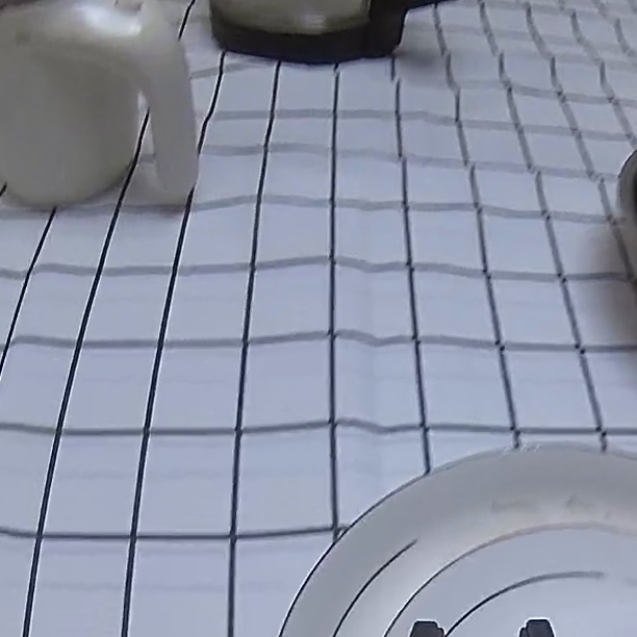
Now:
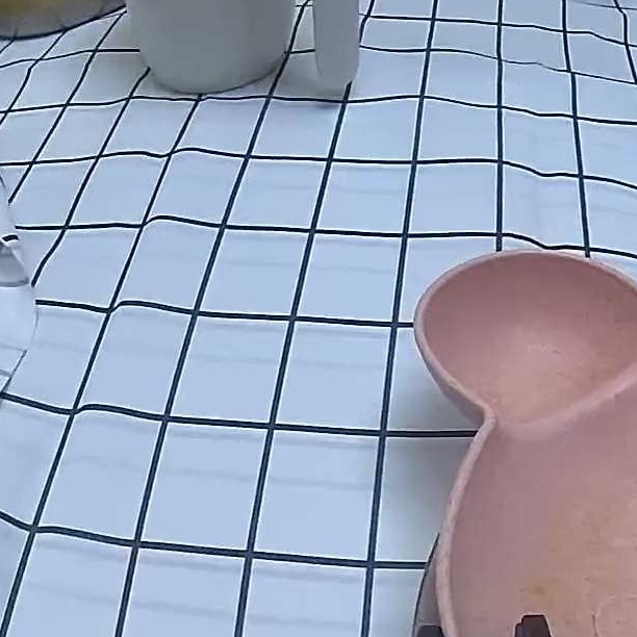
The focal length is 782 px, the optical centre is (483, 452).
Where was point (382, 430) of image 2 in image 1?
[232, 534]
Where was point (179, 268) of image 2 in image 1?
[42, 387]
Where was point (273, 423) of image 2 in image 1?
[135, 534]
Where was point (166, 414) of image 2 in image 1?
[39, 531]
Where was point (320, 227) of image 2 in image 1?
[167, 338]
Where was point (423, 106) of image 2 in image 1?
[260, 206]
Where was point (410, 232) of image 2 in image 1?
[250, 337]
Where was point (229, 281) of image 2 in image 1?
[88, 398]
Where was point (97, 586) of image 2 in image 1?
out of view
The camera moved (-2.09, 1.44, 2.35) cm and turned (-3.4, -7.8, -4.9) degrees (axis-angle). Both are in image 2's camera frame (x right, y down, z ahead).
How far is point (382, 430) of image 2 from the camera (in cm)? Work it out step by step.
In image 1: (232, 534)
Lens distortion: too large to triangulate
Depth by eye ≈ 26.3 cm
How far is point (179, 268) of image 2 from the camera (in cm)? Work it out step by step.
In image 1: (42, 387)
Lens distortion: too large to triangulate
Depth by eye ≈ 28.9 cm
